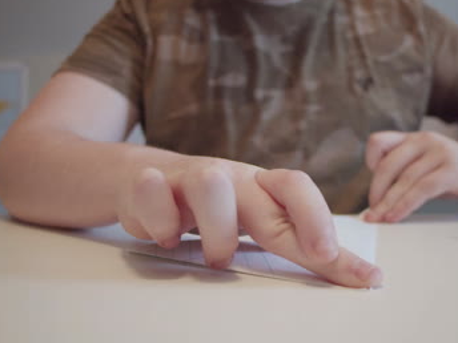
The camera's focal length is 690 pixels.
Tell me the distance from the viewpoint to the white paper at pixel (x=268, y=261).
Estimated at 408 millimeters.
